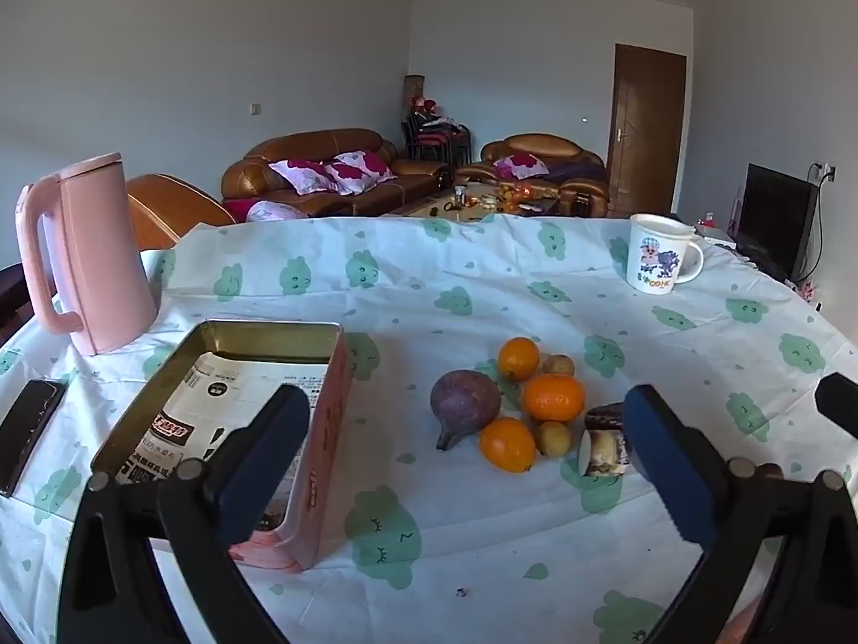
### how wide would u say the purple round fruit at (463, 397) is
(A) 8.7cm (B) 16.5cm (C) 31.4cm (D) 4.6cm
(D)

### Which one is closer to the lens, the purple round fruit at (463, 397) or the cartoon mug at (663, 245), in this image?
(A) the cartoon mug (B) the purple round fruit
(B)

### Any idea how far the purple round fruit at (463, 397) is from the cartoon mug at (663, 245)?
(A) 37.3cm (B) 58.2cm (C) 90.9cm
(A)

